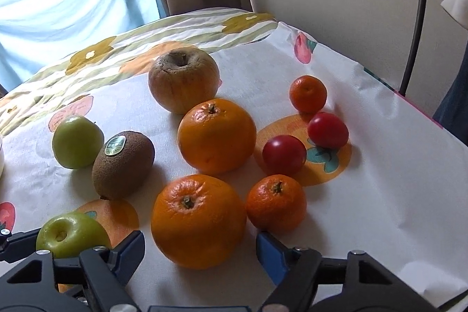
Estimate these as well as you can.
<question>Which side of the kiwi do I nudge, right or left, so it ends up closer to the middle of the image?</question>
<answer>left</answer>
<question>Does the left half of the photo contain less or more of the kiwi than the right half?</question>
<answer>more</answer>
